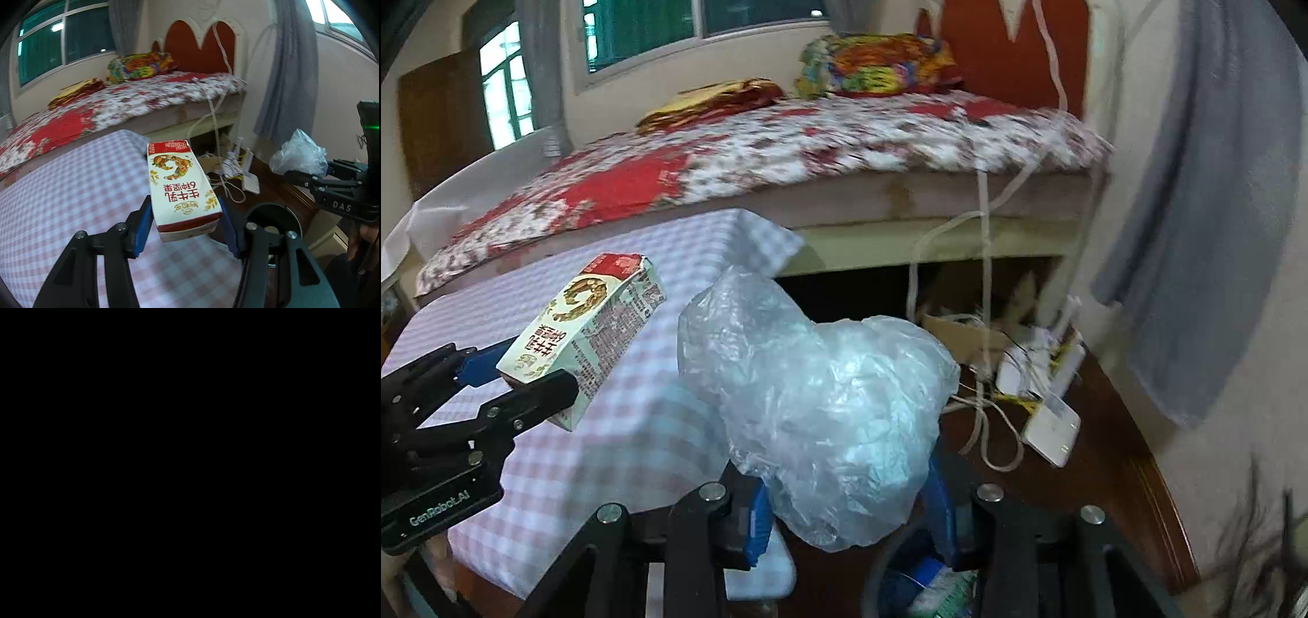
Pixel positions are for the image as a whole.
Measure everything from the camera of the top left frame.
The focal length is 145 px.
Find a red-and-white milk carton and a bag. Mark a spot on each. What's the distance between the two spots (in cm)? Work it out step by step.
Red-and-white milk carton: pixel (180, 185), depth: about 11.6 cm
Bag: pixel (300, 154), depth: about 13.8 cm
Difference in the image plane: about 15.0 cm
Depth difference = 13.8 - 11.6 = 2.2 cm
Distance = sqrt(difference in the image plane^2 + depth difference^2) = sqrt(15.0^2 + 2.2^2) = 15.2 cm
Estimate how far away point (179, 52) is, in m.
1.036
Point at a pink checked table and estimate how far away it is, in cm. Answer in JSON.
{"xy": [70, 201], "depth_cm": 22.5}
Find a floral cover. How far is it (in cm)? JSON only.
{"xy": [106, 111], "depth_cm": 44.0}
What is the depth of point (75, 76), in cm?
123.5
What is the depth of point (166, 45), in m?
1.136
